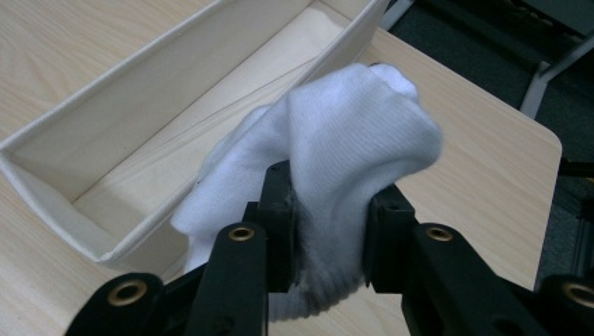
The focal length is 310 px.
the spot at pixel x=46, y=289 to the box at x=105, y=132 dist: 13.1 cm
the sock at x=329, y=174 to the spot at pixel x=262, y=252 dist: 2.9 cm
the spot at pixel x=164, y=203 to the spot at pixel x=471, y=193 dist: 32.4 cm
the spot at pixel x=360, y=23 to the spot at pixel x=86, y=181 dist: 28.4 cm
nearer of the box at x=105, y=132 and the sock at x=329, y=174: the sock
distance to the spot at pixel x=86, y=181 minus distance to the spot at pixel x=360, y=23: -4.3 cm
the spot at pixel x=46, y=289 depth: 23.6 cm
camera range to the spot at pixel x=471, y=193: 34.6 cm
